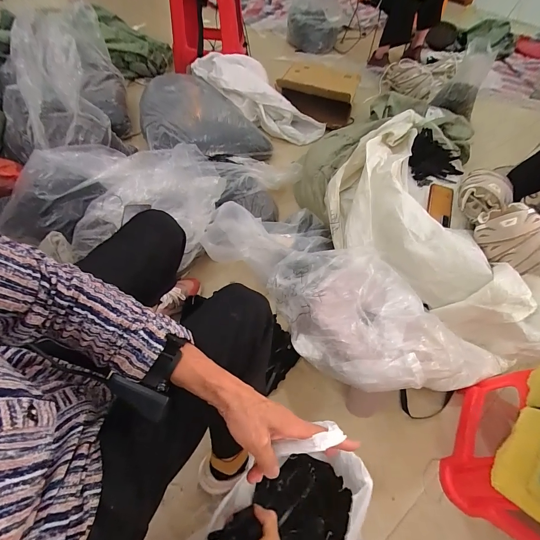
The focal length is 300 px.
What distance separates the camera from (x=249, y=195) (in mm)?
1026

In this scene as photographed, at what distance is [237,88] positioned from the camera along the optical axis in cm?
128.0

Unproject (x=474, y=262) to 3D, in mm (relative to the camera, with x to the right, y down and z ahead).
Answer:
(543, -19, 793)

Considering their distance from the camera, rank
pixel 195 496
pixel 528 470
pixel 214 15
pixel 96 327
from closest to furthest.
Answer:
pixel 96 327 < pixel 528 470 < pixel 195 496 < pixel 214 15

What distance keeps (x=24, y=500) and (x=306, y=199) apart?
1.011 m

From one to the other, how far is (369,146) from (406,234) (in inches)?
11.14

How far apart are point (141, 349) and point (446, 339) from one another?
0.643 m

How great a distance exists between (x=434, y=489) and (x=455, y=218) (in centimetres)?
79.4

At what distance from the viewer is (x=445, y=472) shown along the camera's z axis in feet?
2.206

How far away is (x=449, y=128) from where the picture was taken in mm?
1421

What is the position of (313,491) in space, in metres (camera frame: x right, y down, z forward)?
(0.084, 0.430, 0.579)

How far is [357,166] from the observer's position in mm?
978

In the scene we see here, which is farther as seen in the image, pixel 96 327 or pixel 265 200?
pixel 265 200

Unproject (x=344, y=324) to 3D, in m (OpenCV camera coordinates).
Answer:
(0.161, 0.118, 0.650)

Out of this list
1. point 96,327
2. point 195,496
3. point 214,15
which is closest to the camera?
point 96,327

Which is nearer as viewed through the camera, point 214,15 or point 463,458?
point 463,458

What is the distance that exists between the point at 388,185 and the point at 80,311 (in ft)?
2.763

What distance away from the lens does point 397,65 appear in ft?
6.033

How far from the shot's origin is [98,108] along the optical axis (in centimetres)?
107.7

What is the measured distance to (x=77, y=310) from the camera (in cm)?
29.9

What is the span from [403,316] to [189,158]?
75.2 centimetres

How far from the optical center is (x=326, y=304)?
68.5 centimetres
